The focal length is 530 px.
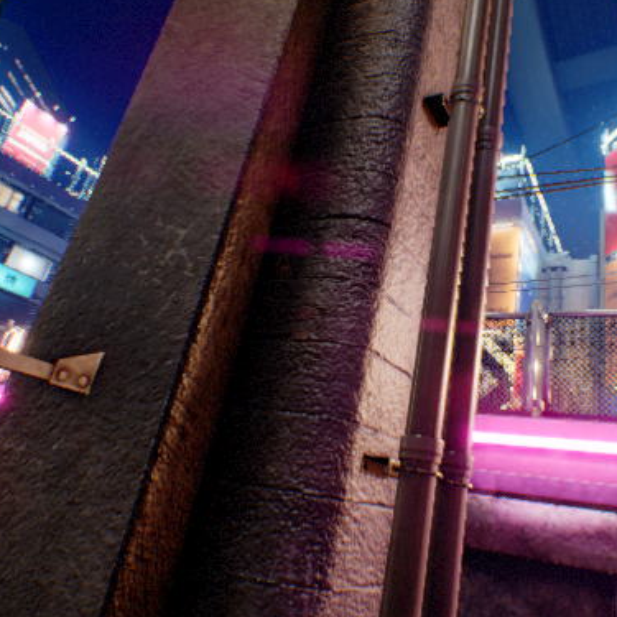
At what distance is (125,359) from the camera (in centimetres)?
322

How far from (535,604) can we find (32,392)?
378 cm

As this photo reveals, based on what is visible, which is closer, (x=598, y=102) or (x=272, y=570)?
(x=272, y=570)

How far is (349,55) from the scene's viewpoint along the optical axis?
152 inches

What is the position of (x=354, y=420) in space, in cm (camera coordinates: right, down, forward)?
(27, 60, 286)

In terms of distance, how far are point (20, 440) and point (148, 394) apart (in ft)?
3.32

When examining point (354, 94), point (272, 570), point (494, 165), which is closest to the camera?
point (272, 570)

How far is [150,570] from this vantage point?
110 inches

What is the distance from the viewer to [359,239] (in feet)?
10.5

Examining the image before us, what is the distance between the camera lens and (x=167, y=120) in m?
4.11

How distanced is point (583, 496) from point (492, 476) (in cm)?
71

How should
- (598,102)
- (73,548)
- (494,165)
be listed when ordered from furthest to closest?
(598,102) → (494,165) → (73,548)

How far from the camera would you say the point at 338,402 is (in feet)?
9.39

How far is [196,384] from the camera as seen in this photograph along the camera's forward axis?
3035mm

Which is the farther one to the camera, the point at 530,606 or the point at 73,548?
the point at 530,606

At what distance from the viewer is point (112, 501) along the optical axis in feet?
9.25

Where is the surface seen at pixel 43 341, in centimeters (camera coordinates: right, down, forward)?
(-167, 20, 377)

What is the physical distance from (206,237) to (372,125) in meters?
1.32

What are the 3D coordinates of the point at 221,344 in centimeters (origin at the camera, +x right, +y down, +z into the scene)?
(-47, 20, 319)

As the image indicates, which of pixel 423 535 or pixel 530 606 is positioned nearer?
pixel 423 535

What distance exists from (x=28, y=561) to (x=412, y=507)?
6.43ft

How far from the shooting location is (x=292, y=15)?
12.5 feet

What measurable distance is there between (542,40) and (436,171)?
93.2 feet
